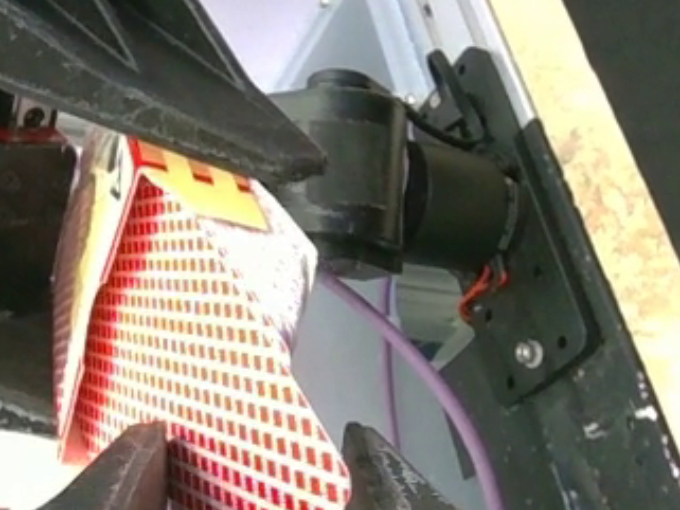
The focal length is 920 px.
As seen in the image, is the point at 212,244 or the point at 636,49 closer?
the point at 212,244

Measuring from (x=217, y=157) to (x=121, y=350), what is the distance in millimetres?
39

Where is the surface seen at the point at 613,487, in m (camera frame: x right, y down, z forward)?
(0.120, 0.104, 0.412)

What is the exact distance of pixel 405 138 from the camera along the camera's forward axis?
43.0cm

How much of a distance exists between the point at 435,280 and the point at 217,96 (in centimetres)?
36.1

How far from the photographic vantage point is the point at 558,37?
490 millimetres

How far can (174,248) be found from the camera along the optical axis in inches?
5.92

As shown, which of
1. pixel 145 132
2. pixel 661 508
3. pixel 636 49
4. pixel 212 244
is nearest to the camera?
pixel 212 244

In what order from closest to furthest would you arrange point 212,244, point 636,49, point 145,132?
1. point 212,244
2. point 145,132
3. point 636,49

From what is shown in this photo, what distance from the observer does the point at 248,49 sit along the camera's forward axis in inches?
30.24

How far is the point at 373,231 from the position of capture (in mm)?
412

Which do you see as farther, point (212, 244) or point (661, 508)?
point (661, 508)

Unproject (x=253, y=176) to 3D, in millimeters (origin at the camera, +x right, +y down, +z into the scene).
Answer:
(-16, -14, 167)

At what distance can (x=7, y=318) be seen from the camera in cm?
21.8

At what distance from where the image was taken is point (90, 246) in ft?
0.602

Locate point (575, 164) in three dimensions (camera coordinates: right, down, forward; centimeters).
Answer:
(11.4, -4.4, 46.8)

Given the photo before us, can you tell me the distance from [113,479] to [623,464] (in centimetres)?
34.3

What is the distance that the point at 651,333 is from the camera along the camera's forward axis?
1.347ft

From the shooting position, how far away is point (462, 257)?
47.7cm

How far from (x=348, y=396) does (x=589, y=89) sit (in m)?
0.254

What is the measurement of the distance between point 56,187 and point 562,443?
295mm

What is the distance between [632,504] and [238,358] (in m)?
0.319
